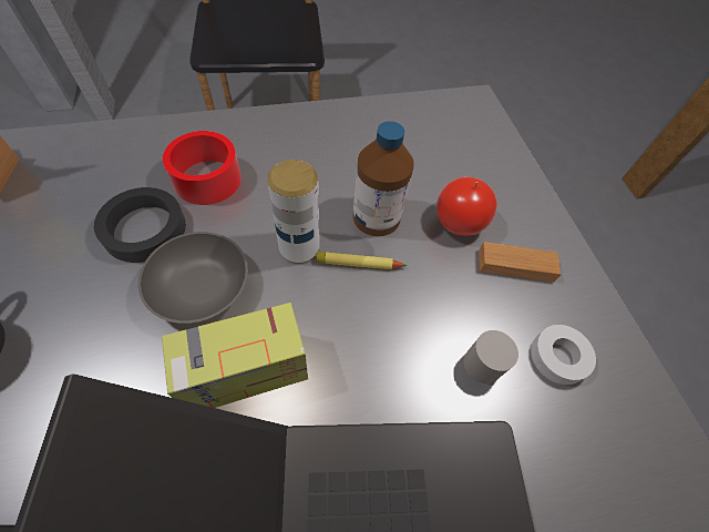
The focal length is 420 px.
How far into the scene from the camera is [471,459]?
0.414m

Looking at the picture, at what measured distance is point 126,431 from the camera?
0.278 meters

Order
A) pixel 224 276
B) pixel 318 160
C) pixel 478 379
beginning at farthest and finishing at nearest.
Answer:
pixel 318 160, pixel 224 276, pixel 478 379

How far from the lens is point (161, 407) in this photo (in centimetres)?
30.6

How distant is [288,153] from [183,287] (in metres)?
0.262

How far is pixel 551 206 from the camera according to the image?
24.11 inches

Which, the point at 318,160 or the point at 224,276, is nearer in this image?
the point at 224,276

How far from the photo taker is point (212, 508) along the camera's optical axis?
317 mm

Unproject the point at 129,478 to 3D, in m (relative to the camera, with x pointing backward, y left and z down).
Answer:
(-0.271, 0.147, 0.138)

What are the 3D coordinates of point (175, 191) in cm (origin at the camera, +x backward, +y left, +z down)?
(-58.2, 25.1, -10.5)

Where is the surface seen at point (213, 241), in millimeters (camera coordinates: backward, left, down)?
(-520, 176, -31)

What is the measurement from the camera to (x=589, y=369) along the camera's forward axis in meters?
0.463

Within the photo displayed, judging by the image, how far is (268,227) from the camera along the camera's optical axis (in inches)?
22.13

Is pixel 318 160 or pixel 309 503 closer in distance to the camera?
pixel 309 503

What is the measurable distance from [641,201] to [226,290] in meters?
1.899

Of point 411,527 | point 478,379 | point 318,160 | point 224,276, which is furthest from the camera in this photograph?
point 318,160

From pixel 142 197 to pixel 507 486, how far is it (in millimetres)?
547

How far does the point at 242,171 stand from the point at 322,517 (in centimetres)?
45.7

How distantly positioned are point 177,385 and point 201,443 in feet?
0.208

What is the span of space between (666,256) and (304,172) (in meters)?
1.738

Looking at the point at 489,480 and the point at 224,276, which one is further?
the point at 224,276

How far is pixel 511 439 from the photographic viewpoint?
42.6 centimetres

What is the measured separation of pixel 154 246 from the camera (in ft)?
1.669
